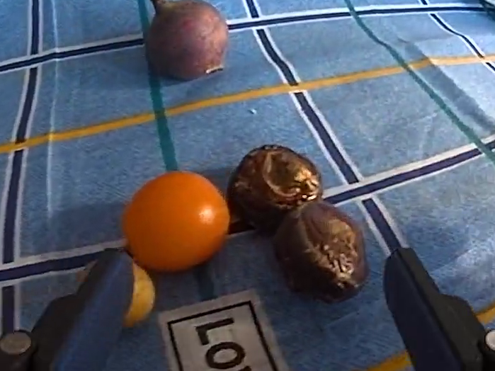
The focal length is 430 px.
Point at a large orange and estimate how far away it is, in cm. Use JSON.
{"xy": [176, 222], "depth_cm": 14.3}
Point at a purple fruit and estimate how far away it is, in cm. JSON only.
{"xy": [188, 34], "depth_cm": 22.7}
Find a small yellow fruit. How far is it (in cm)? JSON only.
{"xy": [145, 302], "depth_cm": 13.3}
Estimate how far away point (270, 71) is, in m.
0.255
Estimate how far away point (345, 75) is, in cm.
25.5
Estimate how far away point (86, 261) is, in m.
0.157
